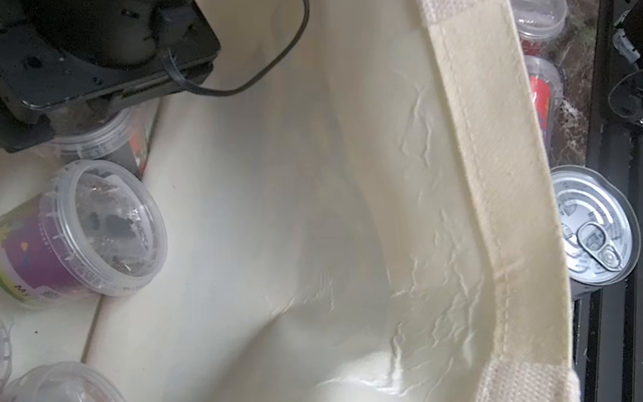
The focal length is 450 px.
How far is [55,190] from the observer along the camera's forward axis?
9.16 inches

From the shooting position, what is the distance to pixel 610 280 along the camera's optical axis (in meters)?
0.241

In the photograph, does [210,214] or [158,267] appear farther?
[210,214]

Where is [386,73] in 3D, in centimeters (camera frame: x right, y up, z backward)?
(2.6, 4.4, -17.2)

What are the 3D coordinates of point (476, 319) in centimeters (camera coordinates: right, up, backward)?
(5.6, -4.0, -15.1)

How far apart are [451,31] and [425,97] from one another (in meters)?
0.022

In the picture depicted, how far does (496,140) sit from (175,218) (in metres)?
0.217

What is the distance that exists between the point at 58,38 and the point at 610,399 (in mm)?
374

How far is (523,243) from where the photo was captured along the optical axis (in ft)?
0.479

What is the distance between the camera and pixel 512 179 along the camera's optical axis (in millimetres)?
148

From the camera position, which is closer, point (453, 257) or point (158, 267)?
point (453, 257)

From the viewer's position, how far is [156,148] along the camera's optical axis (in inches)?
12.31

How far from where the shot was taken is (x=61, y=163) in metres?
0.250

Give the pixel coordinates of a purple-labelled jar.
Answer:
[77,244]

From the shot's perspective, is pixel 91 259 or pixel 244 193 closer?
pixel 91 259

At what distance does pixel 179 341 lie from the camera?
0.273 metres

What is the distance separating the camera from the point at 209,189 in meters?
0.309
